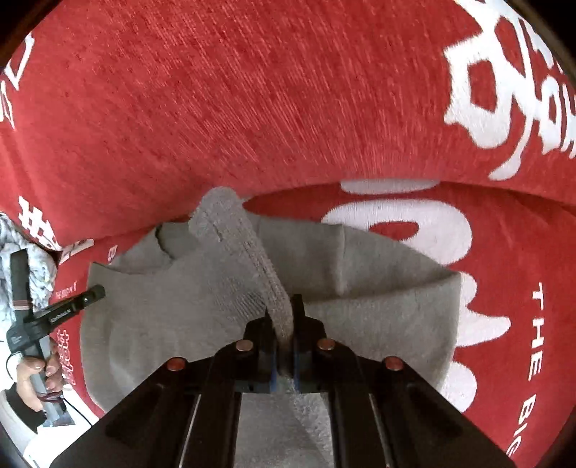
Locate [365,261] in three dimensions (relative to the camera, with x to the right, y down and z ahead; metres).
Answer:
(0.059, 0.012, 0.149)

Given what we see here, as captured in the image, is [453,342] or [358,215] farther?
[358,215]

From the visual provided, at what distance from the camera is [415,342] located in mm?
111

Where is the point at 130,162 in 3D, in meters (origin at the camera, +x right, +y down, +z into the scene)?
(-0.124, -0.067, 0.140)

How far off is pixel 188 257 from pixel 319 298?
0.472 feet

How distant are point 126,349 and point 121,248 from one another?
0.627 feet

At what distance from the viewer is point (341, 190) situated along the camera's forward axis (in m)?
0.188

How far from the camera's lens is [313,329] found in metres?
0.098

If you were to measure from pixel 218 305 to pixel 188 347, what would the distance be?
0.048 m

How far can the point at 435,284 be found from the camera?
0.119 m

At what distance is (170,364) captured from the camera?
64 mm

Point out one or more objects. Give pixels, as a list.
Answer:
- dark sleeve [21,407]

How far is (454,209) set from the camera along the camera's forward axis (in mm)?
145

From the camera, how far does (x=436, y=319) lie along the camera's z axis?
112 millimetres

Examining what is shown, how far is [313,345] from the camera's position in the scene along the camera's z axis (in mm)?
87

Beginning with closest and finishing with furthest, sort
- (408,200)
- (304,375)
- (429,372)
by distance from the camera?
(304,375)
(429,372)
(408,200)

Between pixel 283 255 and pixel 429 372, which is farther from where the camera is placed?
pixel 283 255

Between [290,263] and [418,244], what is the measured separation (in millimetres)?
104
